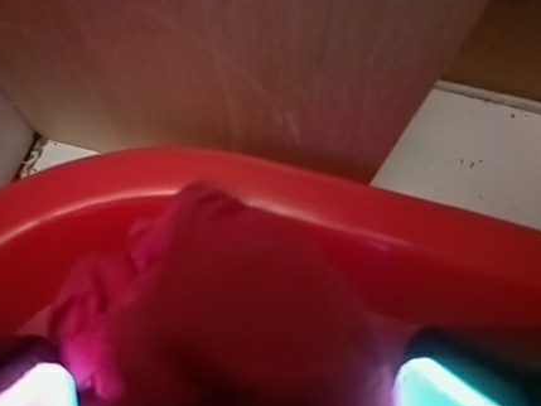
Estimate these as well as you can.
**Not the pixel distance, the real one: how far is the surface at <121, 238> from the surface at <491, 121>? Roughly is fine.**
~0.09 metres.

**the depth at the surface at <121, 238>? Roughly is fine.**
~0.08 metres.

**I want the one farther from the camera, the surface at <409, 134> or the surface at <38, 262>.**
The surface at <409, 134>.

**Looking at this photo, what's the depth of the surface at <425, 307>? Roughly is fine.**
~0.07 metres.

**What's the range from the camera to the surface at <117, 47>? Roughly is fine.**
~0.06 metres.

**Camera-to-surface at <491, 121> range? Roughly is fine.**
~0.11 metres.

**Compute the depth of the surface at <513, 315> in camera coordinates. Roughly is fine.**
~0.07 metres.

